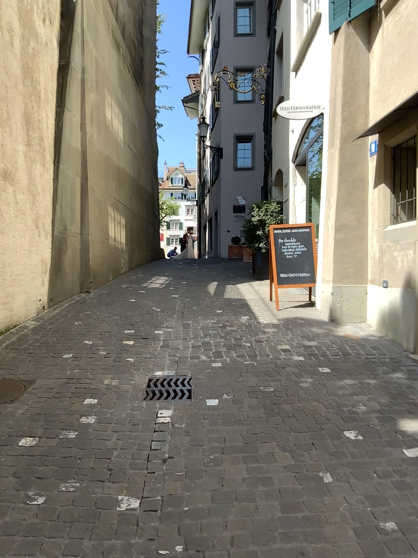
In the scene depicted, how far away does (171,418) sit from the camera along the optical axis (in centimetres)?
309

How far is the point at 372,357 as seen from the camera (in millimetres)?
4254

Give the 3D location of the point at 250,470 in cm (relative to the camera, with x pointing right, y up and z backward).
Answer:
(21, -102, -246)

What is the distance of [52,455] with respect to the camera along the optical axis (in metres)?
2.58

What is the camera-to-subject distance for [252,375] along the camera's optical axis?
12.8ft

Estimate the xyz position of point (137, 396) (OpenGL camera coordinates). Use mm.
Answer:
(-540, -885, -3449)

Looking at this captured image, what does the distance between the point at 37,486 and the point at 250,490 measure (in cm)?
106

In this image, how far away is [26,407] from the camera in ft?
10.5

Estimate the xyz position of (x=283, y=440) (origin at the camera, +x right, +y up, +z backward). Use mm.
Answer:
(437, -973, -2775)

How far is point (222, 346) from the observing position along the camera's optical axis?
15.4 ft

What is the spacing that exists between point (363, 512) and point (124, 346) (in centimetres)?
302

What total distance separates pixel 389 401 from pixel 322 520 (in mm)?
1454

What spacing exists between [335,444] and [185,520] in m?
1.05

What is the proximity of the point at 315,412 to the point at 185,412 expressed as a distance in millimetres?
890

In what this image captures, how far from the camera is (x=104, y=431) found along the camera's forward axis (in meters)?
2.88

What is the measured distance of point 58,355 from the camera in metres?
4.36

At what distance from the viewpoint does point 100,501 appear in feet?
7.29
